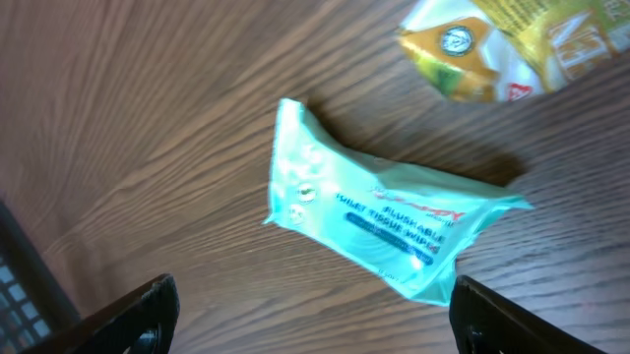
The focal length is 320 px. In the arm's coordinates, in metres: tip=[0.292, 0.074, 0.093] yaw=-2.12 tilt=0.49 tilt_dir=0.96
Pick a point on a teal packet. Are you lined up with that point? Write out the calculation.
Teal packet: at (399, 214)
Where the gripper would land: (388, 190)
Gap right in the picture ≈ 0.006 m
Gap up in the picture ≈ -0.012 m
Picture right, in the arm's axes = (cos(yaw), sin(yaw)) = (cos(-2.12), sin(-2.12)) = (-0.522, -0.853)
Picture up, in the arm's axes = (-sin(yaw), cos(yaw)) = (0.853, -0.522)
Move = gap right × picture right + gap up × picture up = 0.006 × (-0.522, -0.853) + (-0.012) × (0.853, -0.522) = (-0.013, 0.001) m
New position = tip + move = (0.292, 0.074) + (-0.013, 0.001) = (0.279, 0.075) m
Length of the move = √((-0.013)² + 0.001²) = 0.013 m
Lined up (within 0.02 m)? 0.013 < 0.02, so yes
